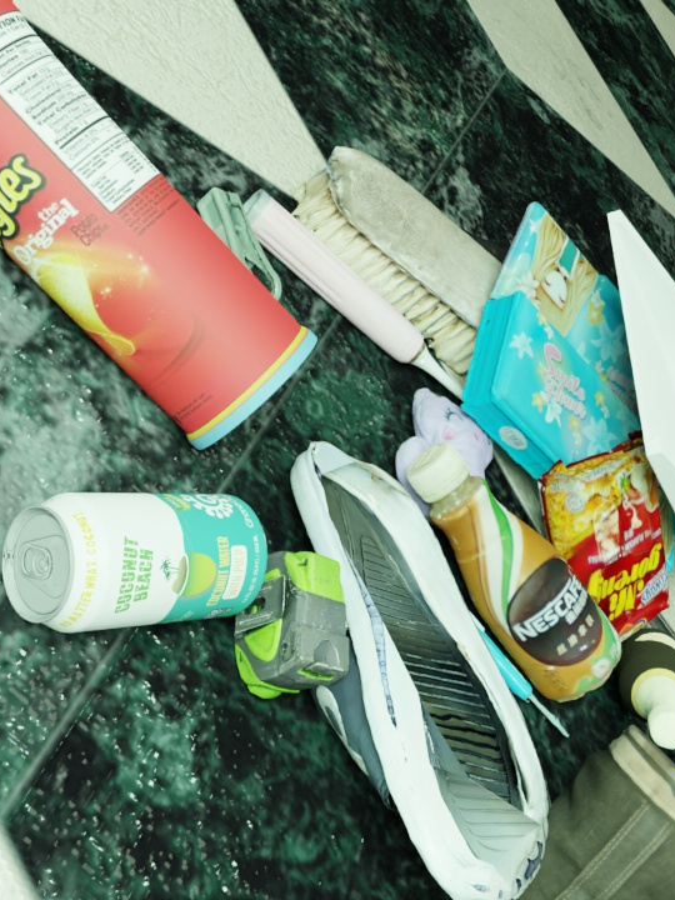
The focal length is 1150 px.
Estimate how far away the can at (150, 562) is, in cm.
47.6
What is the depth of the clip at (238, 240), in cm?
66.5
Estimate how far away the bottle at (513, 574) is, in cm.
66.4
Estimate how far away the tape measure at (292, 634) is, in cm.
51.7
